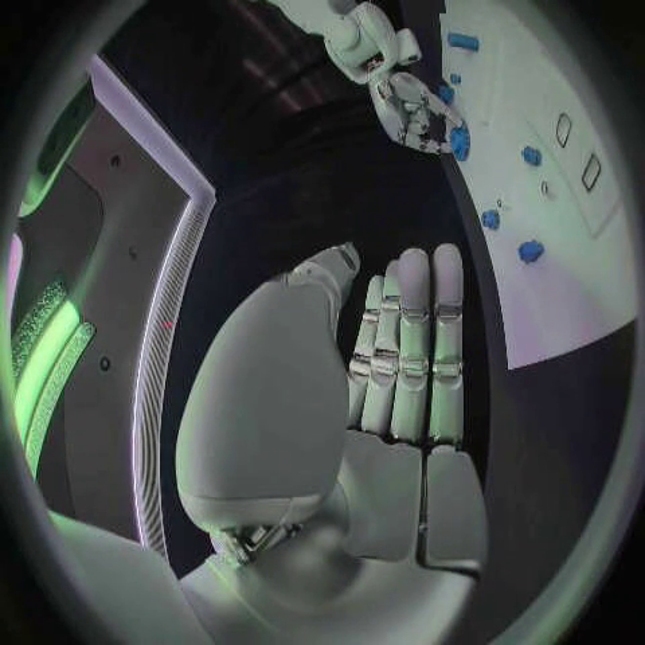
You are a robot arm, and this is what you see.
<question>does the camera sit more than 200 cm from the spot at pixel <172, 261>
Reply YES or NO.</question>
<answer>NO.</answer>
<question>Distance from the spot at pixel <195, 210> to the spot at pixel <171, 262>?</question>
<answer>Approx. 47.2 cm.</answer>
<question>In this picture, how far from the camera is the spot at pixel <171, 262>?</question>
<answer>Approx. 109.6 cm.</answer>
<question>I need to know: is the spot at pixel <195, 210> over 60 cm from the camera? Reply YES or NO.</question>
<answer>YES.</answer>
